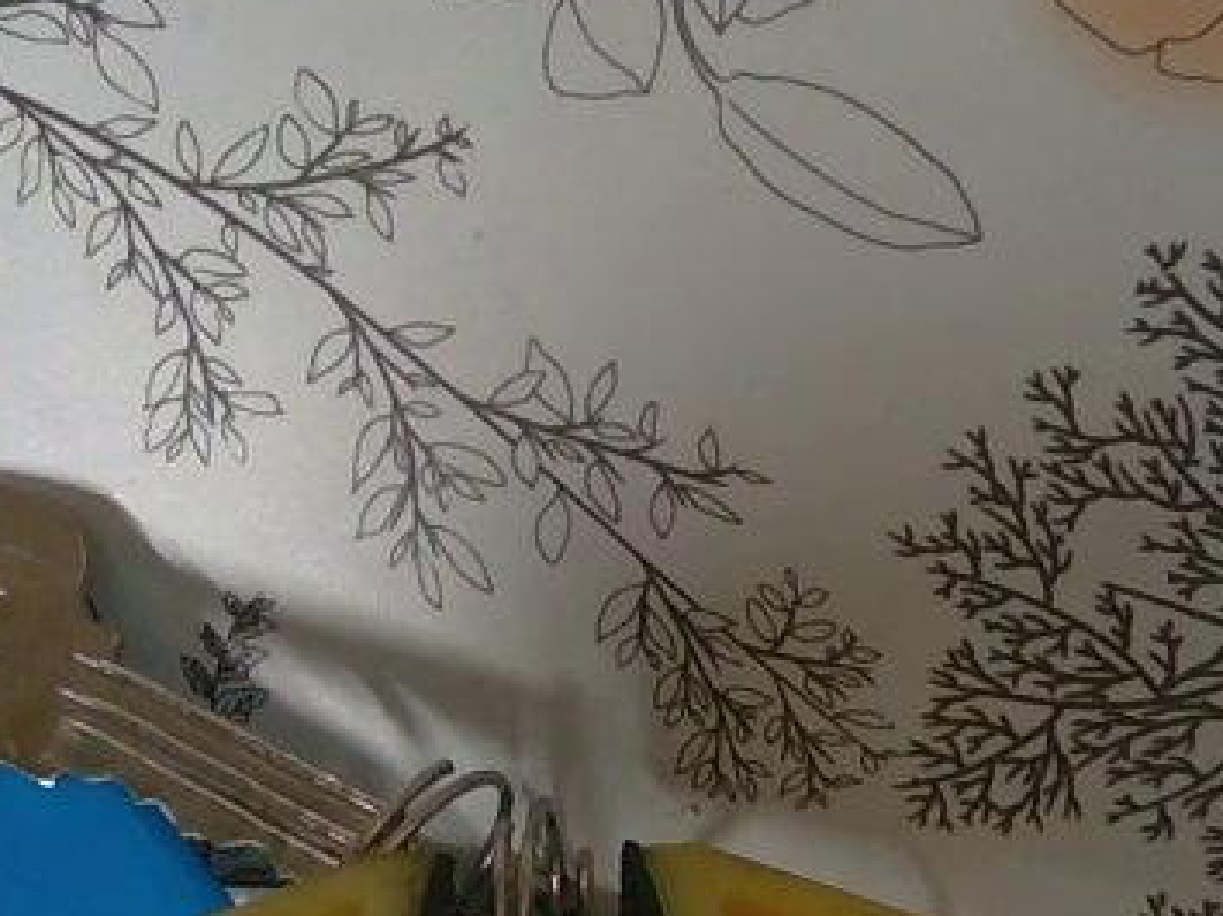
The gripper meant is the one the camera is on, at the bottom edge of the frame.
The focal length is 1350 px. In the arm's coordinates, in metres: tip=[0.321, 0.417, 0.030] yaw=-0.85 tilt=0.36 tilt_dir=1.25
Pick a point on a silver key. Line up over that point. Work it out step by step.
Silver key: at (12, 641)
Where the gripper would land: (566, 828)
Gap right in the picture ≈ -0.041 m
Gap up in the picture ≈ 0.016 m
Picture right, in the arm's axes = (cos(yaw), sin(yaw)) = (cos(-0.85), sin(-0.85)) = (0.660, -0.751)
Picture up, in the arm's axes = (-sin(yaw), cos(yaw)) = (0.751, 0.660)
Move = gap right × picture right + gap up × picture up = -0.041 × (0.660, -0.751) + 0.016 × (0.751, 0.660) = (-0.015, 0.041) m
Target = tip + move = (0.321, 0.417) + (-0.015, 0.041) = (0.306, 0.458) m
Length of the move = √((-0.015)² + 0.041²) = 0.044 m
Lined up before moving (within 0.02 m)? 0.044 ≥ 0.02, so no
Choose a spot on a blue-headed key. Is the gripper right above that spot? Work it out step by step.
Blue-headed key: at (12, 900)
Where the gripper would land: (566, 828)
Gap right in the picture ≈ -0.039 m
Gap up in the picture ≈ -0.002 m
Picture right, in the arm's axes = (cos(yaw), sin(yaw)) = (cos(-0.85), sin(-0.85)) = (0.660, -0.751)
Picture up, in the arm's axes = (-sin(yaw), cos(yaw)) = (0.751, 0.660)
Move = gap right × picture right + gap up × picture up = -0.039 × (0.660, -0.751) + (-0.002) × (0.751, 0.660) = (-0.027, 0.028) m
Target = tip + move = (0.321, 0.417) + (-0.027, 0.028) = (0.294, 0.445) m
Length of the move = √((-0.027)² + 0.028²) = 0.039 m
Lined up (within 0.02 m)? 0.039 ≥ 0.02, so no
